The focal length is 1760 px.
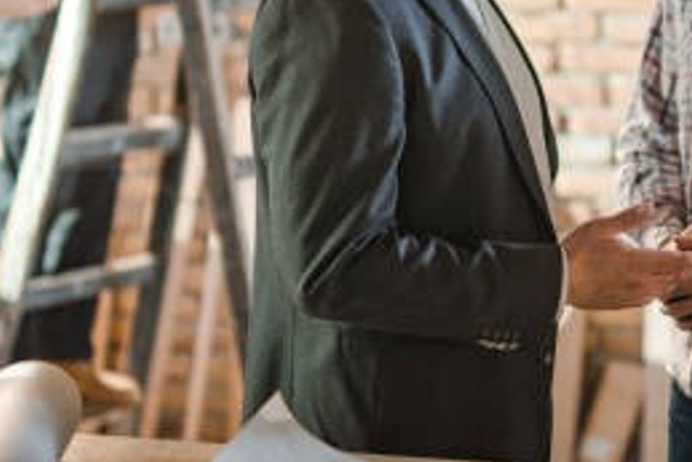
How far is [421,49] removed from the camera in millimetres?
2072

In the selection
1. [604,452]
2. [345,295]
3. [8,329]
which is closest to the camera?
[345,295]

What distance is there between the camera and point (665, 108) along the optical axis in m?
2.82

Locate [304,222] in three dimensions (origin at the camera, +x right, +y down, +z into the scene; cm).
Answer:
(-5, -1, 195)

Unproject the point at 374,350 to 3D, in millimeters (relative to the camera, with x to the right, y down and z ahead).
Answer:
(34, 142, 2097)

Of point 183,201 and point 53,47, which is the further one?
point 183,201

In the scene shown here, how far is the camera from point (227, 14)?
14.1 feet

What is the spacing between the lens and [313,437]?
6.06 ft

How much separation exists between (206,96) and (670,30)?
55.0 inches

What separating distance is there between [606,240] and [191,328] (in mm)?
2989

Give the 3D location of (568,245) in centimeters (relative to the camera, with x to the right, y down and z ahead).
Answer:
(26, 2, 208)

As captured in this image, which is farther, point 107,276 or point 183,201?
point 183,201

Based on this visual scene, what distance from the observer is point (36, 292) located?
3.78 metres

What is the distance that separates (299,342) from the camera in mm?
2146

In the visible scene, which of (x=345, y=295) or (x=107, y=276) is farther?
(x=107, y=276)

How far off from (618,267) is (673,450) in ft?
2.58

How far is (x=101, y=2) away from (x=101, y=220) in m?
0.51

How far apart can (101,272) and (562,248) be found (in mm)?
2076

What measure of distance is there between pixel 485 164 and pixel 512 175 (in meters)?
0.05

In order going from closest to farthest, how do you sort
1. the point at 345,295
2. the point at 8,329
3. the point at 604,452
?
the point at 345,295 → the point at 8,329 → the point at 604,452

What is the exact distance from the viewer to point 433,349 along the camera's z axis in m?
2.11

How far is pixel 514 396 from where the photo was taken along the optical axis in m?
2.18

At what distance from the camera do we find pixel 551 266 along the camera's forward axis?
2.03 m
